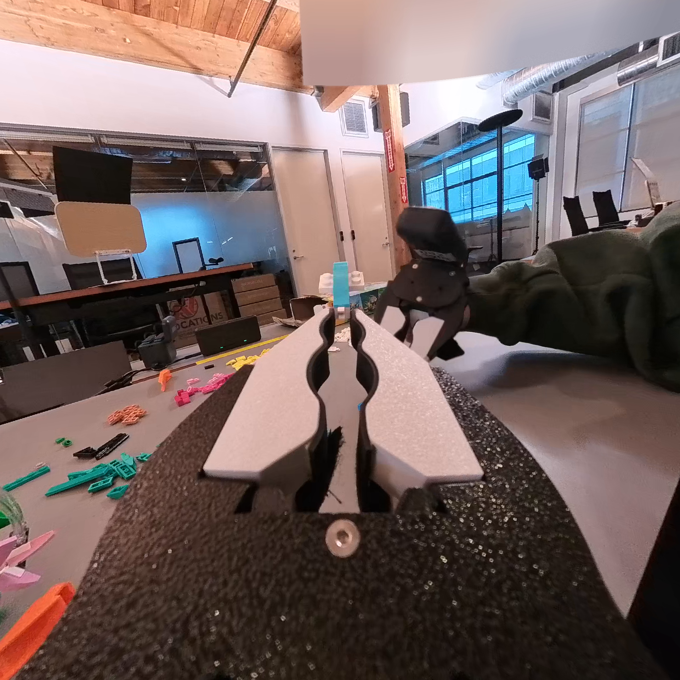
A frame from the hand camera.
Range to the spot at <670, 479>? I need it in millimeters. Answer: 169 millimeters.
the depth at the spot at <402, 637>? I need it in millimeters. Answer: 40 millimeters.
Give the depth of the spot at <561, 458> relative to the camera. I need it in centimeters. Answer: 19.7 centimeters.
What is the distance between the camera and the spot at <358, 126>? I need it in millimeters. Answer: 4585 millimeters.
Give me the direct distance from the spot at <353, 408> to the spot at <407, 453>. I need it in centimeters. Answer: 23.9 centimeters.
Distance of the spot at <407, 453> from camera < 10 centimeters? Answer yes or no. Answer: Yes.
